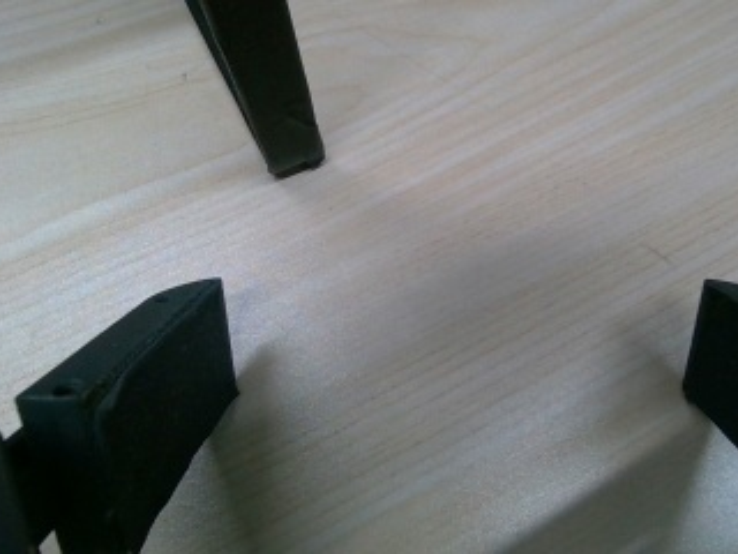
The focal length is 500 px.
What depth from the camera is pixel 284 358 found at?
0.128 metres

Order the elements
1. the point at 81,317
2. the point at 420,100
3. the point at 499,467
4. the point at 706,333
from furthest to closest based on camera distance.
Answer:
the point at 420,100, the point at 81,317, the point at 499,467, the point at 706,333

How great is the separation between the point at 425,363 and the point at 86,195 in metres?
0.113

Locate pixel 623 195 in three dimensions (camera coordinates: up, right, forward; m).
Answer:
(0.025, 0.076, 0.143)

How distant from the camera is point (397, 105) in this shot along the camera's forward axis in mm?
165

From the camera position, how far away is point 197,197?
0.153 metres

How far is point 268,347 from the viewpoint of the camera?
130 mm

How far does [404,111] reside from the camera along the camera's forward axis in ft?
0.536

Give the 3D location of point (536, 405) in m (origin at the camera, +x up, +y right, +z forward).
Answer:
(-0.031, 0.040, 0.117)

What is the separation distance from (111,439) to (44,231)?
109 millimetres

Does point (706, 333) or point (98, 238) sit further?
point (98, 238)

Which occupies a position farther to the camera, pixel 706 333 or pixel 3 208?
pixel 3 208

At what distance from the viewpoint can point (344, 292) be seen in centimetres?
13.5

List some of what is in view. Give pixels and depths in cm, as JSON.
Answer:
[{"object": "black table leg", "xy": [273, 93], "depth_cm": 12.7}]

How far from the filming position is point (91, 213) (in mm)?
153

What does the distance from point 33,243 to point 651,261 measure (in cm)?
17.4

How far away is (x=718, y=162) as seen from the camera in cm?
14.6

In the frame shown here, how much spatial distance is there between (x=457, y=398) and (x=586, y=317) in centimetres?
4.1
